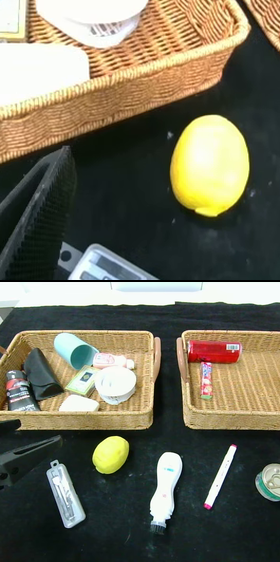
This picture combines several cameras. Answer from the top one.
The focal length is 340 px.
The z-distance from the camera to the lemon at pixel x=209, y=166 is 9.8 inches.
The real width of the lemon at pixel x=209, y=166 is roughly 2.4 inches.
